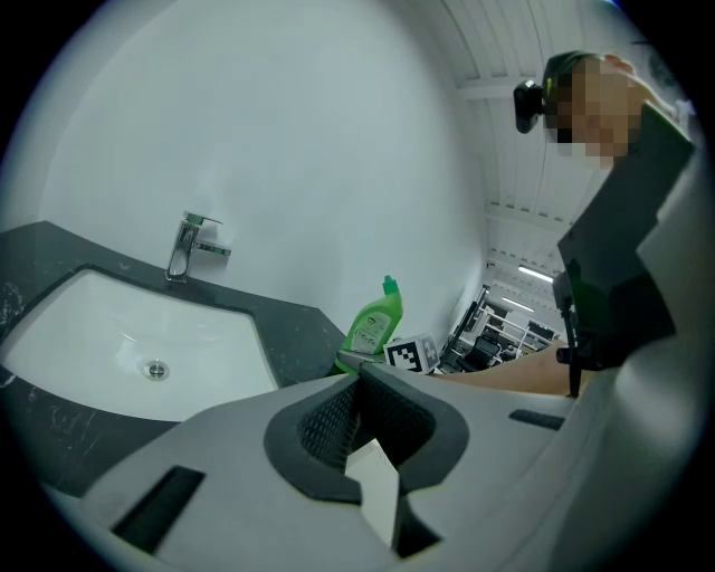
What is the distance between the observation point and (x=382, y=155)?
2.006 feet

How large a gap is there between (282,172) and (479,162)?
203.7 cm

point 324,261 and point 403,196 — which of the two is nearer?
point 324,261

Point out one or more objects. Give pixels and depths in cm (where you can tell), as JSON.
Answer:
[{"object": "cleaner bottle", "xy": [370, 325], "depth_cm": 33.8}, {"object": "sink", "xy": [102, 336]}]

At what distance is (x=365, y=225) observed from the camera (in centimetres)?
70.2

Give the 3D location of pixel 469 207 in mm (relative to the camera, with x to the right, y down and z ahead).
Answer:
(1158, -822, 1510)

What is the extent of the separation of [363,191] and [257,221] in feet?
1.363

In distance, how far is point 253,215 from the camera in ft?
1.355

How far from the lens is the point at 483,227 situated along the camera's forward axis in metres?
2.166

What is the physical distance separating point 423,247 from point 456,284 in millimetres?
1276

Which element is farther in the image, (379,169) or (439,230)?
(439,230)

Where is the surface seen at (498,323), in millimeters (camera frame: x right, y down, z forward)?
(4833, 1340, 4851)

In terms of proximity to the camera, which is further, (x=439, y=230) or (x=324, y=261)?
(x=439, y=230)

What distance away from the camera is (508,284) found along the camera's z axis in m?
3.874

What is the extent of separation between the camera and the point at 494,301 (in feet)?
14.901

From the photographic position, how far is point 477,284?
336.3cm

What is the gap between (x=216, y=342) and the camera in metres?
0.245

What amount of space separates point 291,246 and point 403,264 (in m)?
0.695
